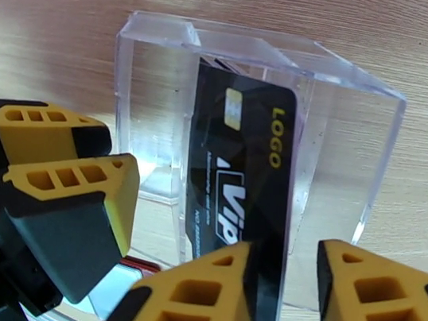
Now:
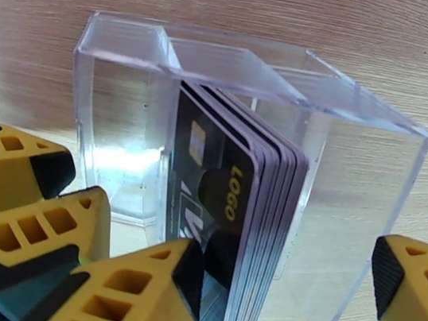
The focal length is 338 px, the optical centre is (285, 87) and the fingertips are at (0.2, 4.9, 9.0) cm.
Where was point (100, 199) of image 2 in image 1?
[131, 163]
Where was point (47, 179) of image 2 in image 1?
[84, 151]
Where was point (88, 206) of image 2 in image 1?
[119, 166]
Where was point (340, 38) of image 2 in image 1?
[340, 31]
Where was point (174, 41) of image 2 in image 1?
[197, 30]
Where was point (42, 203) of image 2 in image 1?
[79, 160]
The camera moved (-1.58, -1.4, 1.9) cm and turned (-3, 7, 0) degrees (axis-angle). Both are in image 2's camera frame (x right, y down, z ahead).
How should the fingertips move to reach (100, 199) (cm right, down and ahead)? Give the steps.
Match in image 1: (131, 163)
Lens distortion: too large to triangulate
Estimated depth: about 9.8 cm
Right of the camera: about -6.4 cm
Down from the camera: about 3.9 cm
Offset = (right, down, depth) - fingertips = (-6.4, 3.9, 9.8) - (0.2, 4.9, 9.0) = (-6.6, -1.0, 0.8) cm
Would the fingertips close on that exact spot? no
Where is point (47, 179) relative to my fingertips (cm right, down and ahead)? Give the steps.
Match in image 1: (84, 151)
Lens distortion: too large to triangulate
Estimated depth: about 10.7 cm
Right of the camera: about -9.9 cm
Down from the camera: about 3.8 cm
Offset = (right, down, depth) - fingertips = (-9.9, 3.8, 10.7) - (0.2, 4.9, 9.0) = (-10.1, -1.1, 1.7) cm
Would the fingertips close on that exact spot? no
